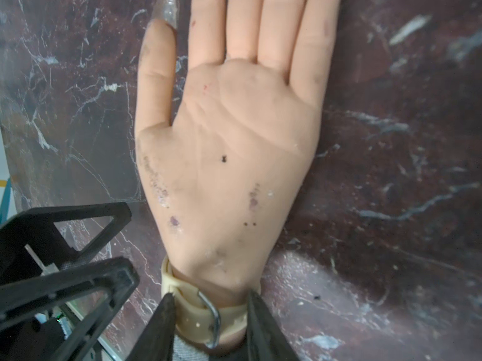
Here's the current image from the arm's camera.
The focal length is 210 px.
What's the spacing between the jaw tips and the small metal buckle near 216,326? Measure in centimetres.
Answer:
It's 0.9 cm.
